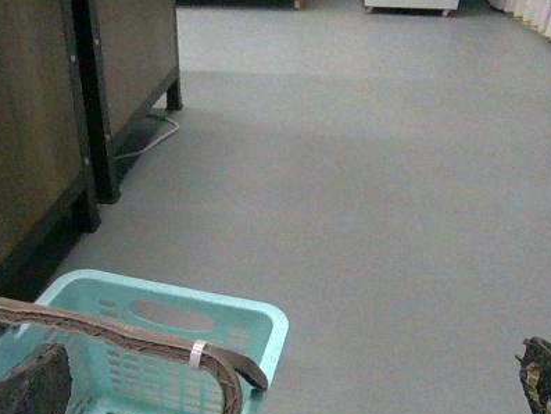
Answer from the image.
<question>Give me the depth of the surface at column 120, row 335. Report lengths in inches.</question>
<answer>approx. 16.0 inches</answer>
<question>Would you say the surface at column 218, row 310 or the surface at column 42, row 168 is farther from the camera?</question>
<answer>the surface at column 42, row 168</answer>
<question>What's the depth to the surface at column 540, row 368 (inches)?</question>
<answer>approx. 3.8 inches</answer>
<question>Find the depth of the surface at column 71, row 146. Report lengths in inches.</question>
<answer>approx. 39.4 inches</answer>
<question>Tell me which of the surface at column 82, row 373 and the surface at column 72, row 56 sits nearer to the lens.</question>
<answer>the surface at column 82, row 373</answer>
